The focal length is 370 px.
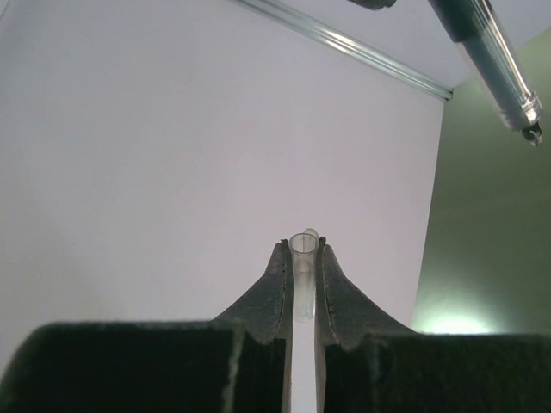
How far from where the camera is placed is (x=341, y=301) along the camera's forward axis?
3.38 inches

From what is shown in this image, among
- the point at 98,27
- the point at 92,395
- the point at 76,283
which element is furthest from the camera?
the point at 98,27

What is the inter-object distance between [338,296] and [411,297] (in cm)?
82.4

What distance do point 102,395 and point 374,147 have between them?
0.89m

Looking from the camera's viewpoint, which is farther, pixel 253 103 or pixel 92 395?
pixel 253 103

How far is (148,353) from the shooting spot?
3.4 centimetres

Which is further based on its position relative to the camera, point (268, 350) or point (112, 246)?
point (112, 246)

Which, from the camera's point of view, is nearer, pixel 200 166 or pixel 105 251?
pixel 105 251

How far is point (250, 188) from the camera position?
2.554 ft

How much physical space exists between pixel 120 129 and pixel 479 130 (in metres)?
0.92

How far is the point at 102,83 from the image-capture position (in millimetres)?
737

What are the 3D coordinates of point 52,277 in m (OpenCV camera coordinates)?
(-0.380, 0.122, 0.669)

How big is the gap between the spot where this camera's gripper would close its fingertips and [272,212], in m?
0.63

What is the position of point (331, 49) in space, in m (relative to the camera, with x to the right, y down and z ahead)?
(0.136, -0.377, 0.879)

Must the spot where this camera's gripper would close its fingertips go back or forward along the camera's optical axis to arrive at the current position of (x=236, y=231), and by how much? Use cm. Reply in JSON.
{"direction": "forward", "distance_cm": 60.9}

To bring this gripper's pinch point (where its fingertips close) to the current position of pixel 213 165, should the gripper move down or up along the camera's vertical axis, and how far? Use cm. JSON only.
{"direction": "up", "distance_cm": 10.0}

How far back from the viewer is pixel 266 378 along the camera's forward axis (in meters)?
0.05

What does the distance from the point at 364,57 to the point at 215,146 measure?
431mm

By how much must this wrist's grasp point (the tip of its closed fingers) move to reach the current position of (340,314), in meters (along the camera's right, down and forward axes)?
(0.001, 0.006, -0.072)

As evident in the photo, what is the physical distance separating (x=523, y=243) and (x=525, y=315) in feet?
0.67

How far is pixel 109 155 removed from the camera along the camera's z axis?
72.2 cm

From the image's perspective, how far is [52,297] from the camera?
2.180 feet

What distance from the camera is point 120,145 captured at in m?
0.73

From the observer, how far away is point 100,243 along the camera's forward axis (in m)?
0.70

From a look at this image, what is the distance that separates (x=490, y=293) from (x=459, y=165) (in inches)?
14.08

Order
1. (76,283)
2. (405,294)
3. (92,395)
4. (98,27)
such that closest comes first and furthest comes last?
(92,395), (76,283), (98,27), (405,294)

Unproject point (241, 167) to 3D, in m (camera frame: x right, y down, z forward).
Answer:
(-0.068, -0.081, 0.780)
